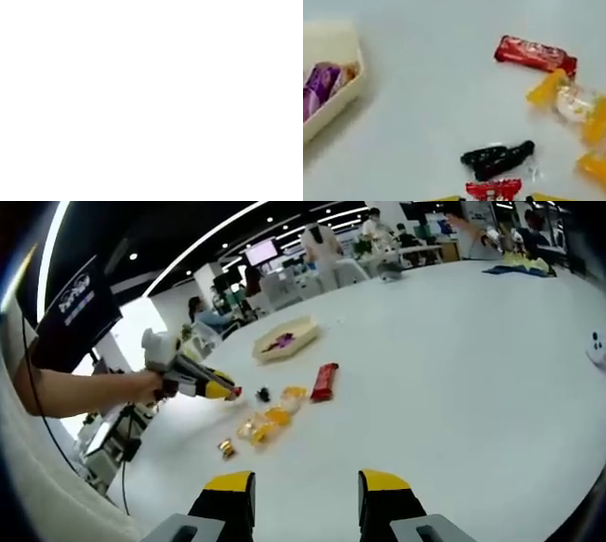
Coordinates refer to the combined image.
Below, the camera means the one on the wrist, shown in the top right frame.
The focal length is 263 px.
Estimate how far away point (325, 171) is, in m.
0.170
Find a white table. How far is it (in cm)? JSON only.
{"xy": [433, 6], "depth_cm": 36.7}
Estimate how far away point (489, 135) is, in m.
0.202
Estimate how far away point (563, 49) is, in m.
0.262
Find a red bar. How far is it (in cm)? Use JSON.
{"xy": [535, 56], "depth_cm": 25.6}
